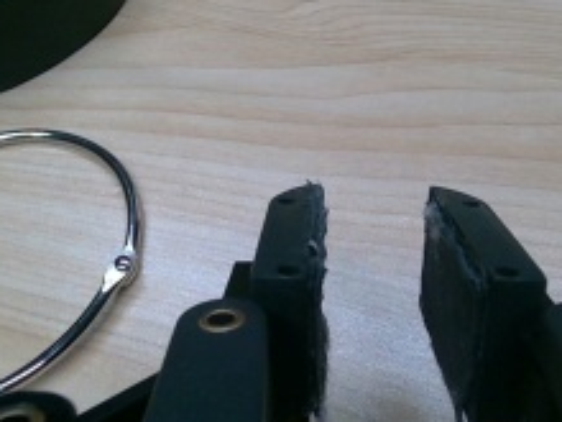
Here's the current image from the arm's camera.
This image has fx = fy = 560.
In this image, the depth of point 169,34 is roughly 0.207 m.
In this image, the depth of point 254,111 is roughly 0.180 m.
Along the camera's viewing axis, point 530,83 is 0.177 m out.
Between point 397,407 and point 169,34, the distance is 0.153 m.
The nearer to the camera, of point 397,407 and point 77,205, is point 397,407.
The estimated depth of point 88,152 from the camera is 0.176 m.
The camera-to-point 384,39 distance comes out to 0.196 m.
